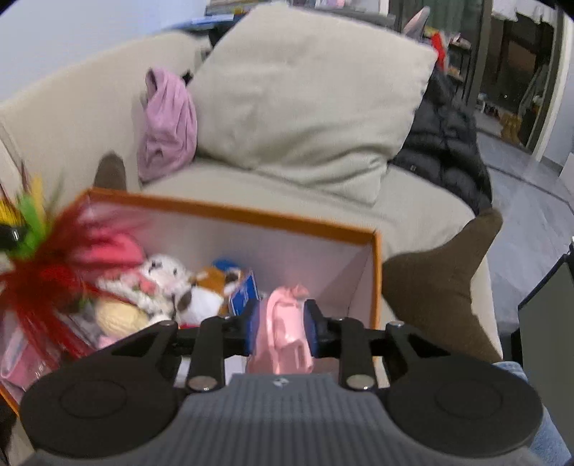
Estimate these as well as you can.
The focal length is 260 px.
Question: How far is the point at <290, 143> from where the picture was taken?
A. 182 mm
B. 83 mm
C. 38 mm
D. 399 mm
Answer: D.

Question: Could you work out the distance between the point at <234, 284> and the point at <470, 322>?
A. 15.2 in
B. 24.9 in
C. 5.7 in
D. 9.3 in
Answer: D.

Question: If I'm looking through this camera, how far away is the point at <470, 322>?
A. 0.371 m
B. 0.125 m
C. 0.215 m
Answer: C.

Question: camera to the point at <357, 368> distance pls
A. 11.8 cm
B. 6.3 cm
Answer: B.

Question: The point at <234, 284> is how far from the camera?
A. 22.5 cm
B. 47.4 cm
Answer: A.

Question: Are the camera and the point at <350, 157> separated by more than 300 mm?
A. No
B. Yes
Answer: B.

